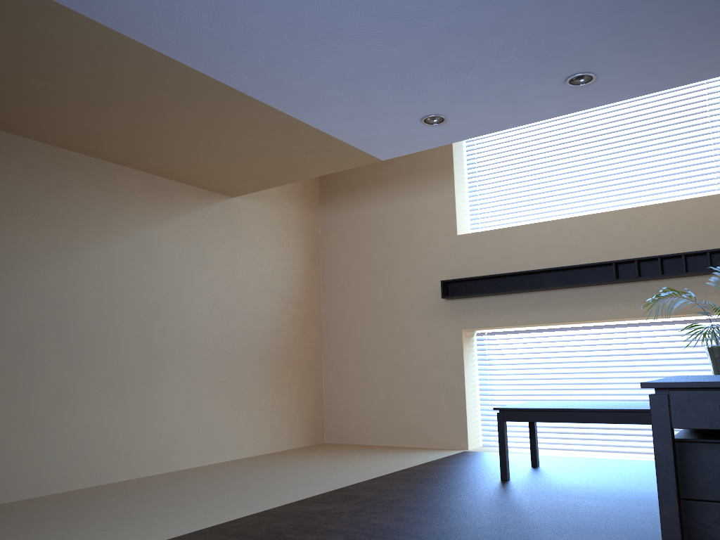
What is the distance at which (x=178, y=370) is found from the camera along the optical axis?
6.48 meters

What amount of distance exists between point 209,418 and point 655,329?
15.9 feet

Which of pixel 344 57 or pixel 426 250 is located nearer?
pixel 344 57

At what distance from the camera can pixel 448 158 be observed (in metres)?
7.70

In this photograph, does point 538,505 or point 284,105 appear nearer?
point 538,505

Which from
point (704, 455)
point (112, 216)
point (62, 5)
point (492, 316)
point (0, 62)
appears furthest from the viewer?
point (492, 316)

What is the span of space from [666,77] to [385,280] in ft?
13.9

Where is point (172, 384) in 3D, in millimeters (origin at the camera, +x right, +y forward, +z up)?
(-1923, 6395, -1011)

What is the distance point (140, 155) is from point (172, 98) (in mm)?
1376

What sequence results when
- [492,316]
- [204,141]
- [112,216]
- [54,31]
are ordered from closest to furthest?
[54,31], [204,141], [112,216], [492,316]

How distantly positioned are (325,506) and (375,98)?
3.06 metres

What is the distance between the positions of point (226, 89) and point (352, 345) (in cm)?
440

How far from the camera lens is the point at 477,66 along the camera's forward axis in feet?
14.2

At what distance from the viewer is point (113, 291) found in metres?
5.93

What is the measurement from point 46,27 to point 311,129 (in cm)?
223

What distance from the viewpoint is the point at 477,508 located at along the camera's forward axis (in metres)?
4.24

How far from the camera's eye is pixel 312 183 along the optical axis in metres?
8.72

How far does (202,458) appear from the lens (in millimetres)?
6625

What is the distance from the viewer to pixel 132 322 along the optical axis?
6072mm

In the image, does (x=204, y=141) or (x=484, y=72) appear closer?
(x=484, y=72)

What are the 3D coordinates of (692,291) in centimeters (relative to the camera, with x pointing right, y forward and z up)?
(324, 606, -5)

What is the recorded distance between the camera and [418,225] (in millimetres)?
7858

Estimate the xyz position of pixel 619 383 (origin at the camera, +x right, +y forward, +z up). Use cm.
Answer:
(278, 668, -104)
